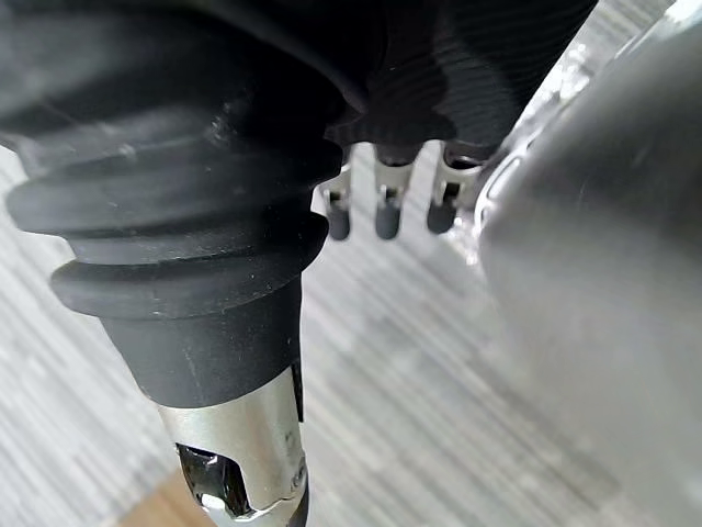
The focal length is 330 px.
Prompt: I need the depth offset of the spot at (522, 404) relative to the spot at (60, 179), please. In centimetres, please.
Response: 56.0 centimetres.

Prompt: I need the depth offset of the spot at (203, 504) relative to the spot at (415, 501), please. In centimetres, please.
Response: -64.7 centimetres.

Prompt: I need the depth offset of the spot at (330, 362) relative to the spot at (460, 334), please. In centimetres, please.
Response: 9.2 centimetres.

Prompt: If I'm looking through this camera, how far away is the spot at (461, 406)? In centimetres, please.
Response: 64.6 centimetres from the camera.

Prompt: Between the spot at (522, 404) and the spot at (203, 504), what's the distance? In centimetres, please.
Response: Roughly 66.5 centimetres in a straight line.

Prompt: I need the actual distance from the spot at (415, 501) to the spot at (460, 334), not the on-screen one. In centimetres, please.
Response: About 40.9 centimetres.

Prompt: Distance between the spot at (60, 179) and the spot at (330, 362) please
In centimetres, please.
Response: It's about 68.6 centimetres.

